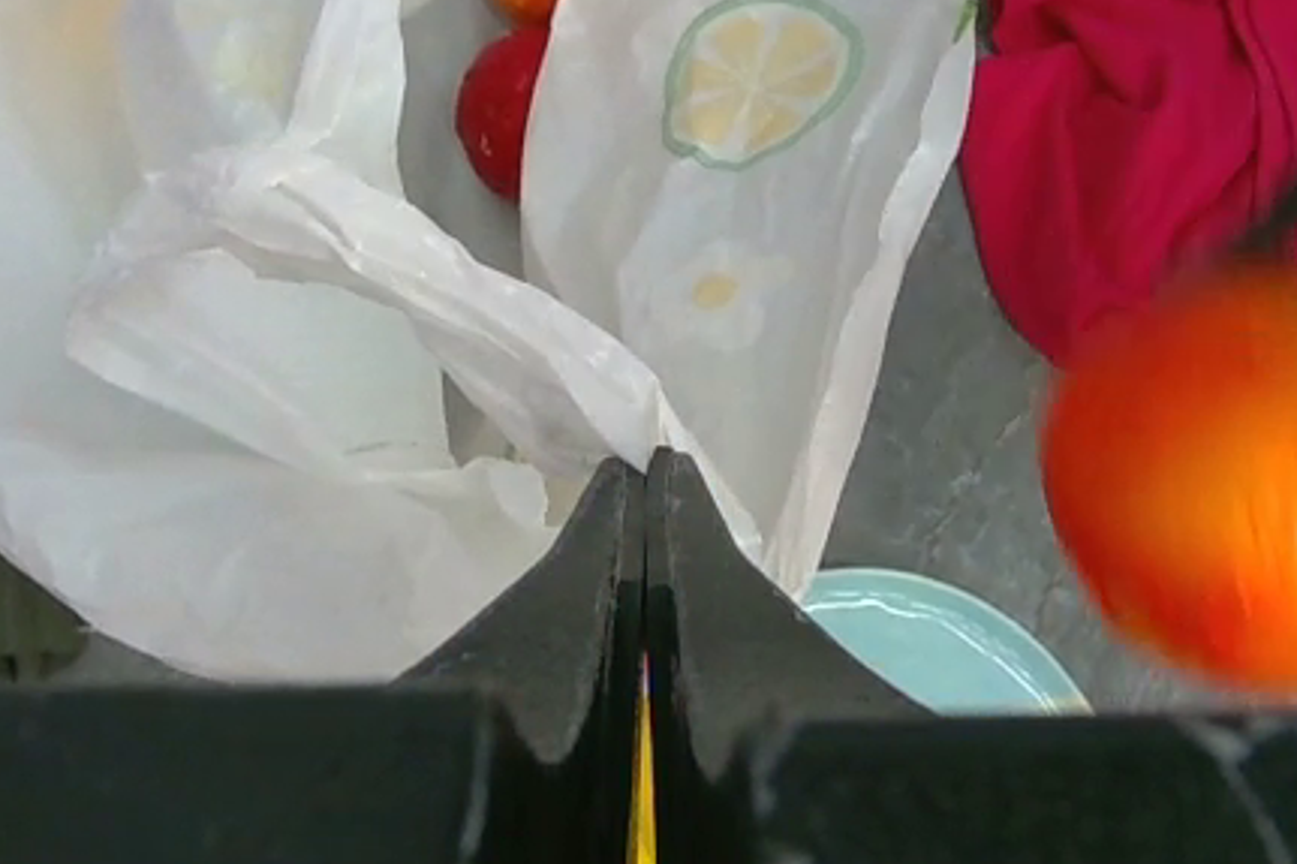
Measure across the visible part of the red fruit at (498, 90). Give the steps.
Actual span ≈ 5.3 cm
Opposite edges: (481, 182), (509, 34)
Apparent span = √((509 − 481)² + (182 − 34)²) = 151 px
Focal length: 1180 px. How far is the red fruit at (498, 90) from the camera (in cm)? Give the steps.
Distance from the camera = focal length × actual span ÷ apparent span = 1180 × 5.3 ÷ 151 = 41.4 cm
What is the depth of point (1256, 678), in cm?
19.7
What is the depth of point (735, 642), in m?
0.089
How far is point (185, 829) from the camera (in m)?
0.031
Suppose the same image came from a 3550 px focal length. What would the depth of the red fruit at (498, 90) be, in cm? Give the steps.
Distance from the camera = focal length × actual span ÷ apparent span = 3550 × 5.3 ÷ 151 = 124.6 cm
